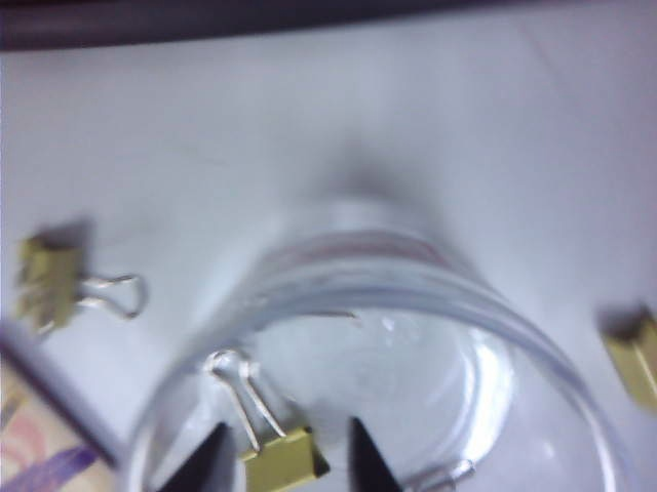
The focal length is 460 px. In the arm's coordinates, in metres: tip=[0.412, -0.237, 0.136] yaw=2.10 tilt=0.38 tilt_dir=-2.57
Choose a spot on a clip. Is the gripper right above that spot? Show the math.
Clip: at (281, 463)
Spot straight below the gripper: (310, 345)
Gap right in the image: about -0.009 m
Gap up in the image: about -0.039 m
Image right, in the arm's axes = (cos(yaw), sin(yaw)) = (cos(2.10), sin(2.10)) = (-0.505, 0.863)
Image up, in the arm's axes = (-sin(yaw), cos(yaw)) = (-0.863, -0.505)
Move = gap right * image right + gap up * image up = -0.009 * (-0.505, 0.863) + (-0.039) * (-0.863, -0.505) = (0.038, 0.012) m
New position = tip + move = (0.412, -0.237) + (0.038, 0.012) = (0.450, -0.225) m
Distance to move = sqrt(0.038^2 + 0.012^2) = 0.040 m
Lined up (within 0.02 m)? 0.040 >= 0.02, so no
